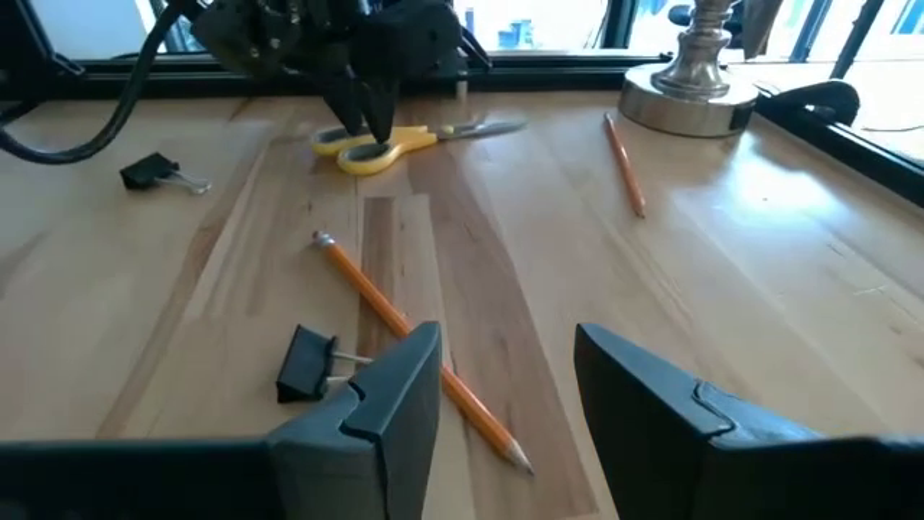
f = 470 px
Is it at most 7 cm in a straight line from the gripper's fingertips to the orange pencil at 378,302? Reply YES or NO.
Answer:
NO
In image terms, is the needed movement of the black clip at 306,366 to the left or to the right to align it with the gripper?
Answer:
Right
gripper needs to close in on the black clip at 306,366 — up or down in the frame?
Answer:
Down
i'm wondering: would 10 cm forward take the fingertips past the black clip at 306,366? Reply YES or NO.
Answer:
YES
